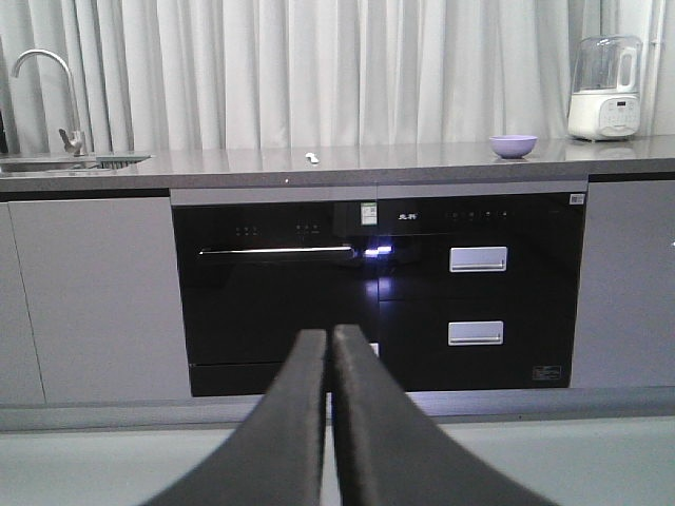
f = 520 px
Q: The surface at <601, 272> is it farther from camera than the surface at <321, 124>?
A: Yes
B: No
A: B: No
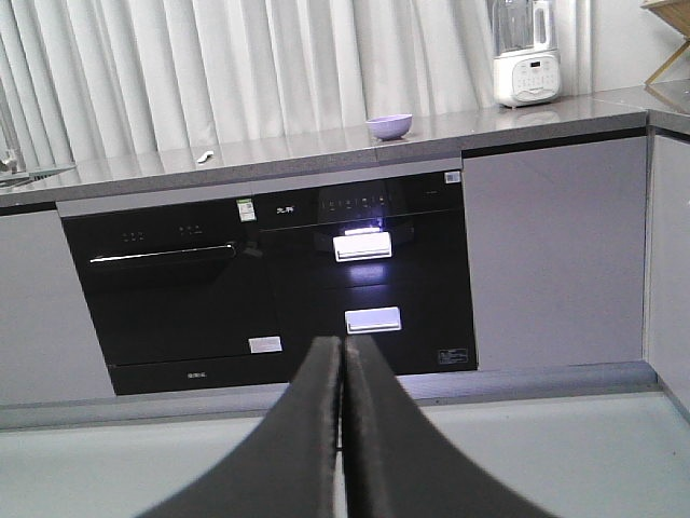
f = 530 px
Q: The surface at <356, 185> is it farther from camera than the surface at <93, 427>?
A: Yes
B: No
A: B: No
